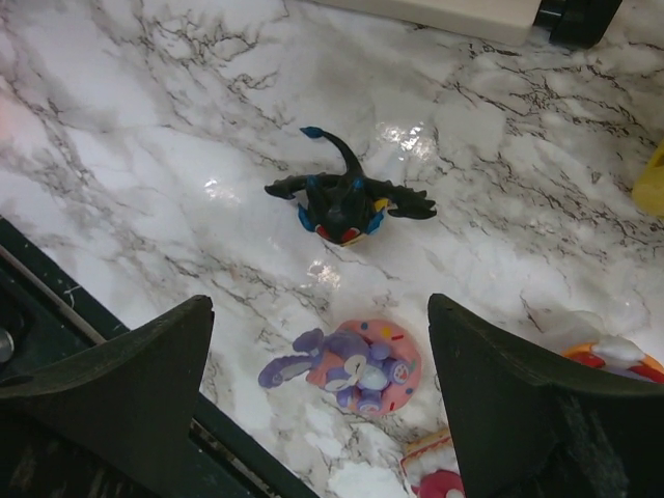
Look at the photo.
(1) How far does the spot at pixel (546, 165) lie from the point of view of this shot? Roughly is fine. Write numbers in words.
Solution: twenty-three centimetres
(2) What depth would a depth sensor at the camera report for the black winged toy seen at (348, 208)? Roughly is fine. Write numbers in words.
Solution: twenty centimetres
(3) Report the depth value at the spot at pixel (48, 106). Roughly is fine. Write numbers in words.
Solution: thirty-one centimetres
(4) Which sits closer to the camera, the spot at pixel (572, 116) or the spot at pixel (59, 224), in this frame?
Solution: the spot at pixel (572, 116)
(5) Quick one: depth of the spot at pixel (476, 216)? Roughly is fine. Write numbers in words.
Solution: twenty-four centimetres
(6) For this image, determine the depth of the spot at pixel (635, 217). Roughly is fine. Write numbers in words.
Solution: twenty-two centimetres
